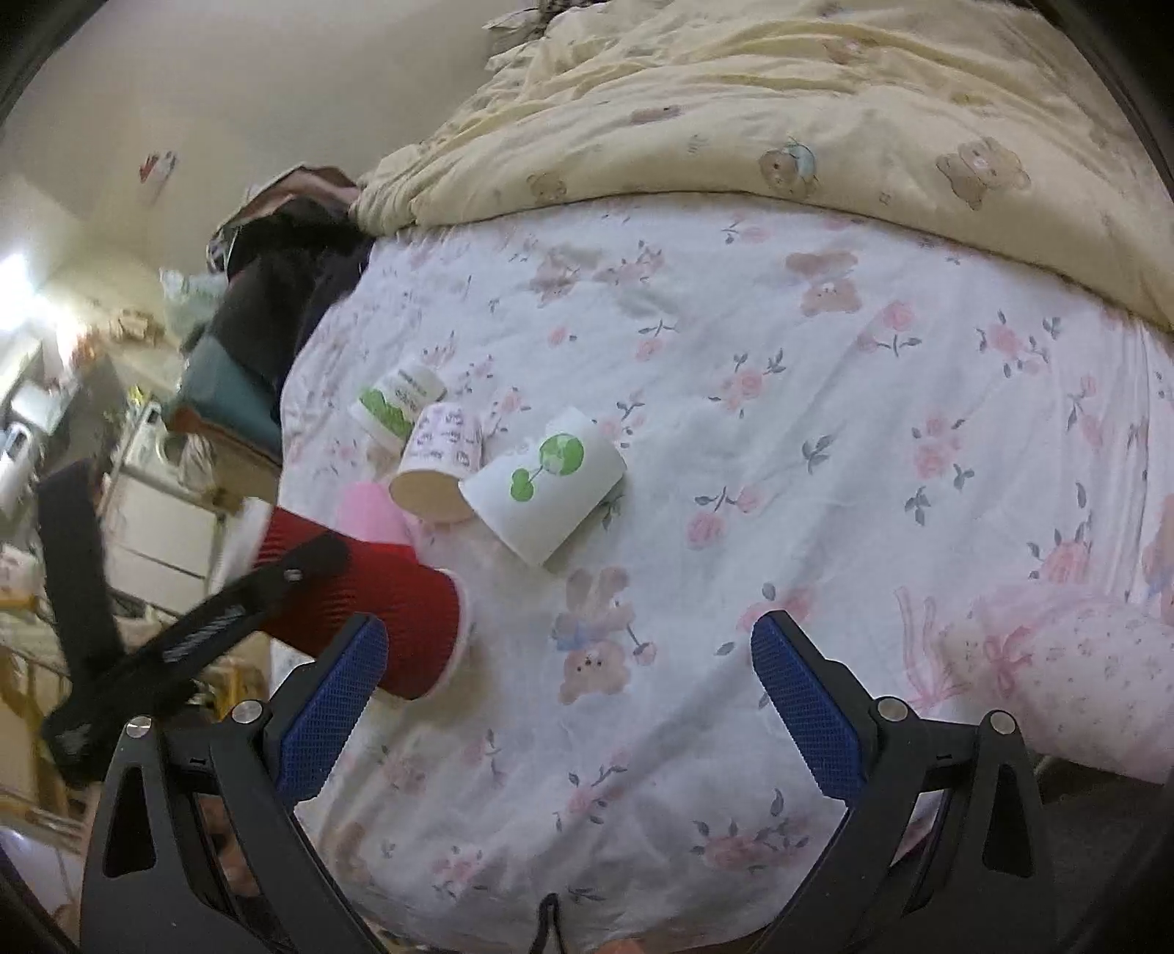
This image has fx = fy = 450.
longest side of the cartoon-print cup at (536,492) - 7.9 cm
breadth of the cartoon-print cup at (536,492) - 5.4 cm
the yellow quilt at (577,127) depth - 39.0 cm
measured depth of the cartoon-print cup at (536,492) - 24.1 cm
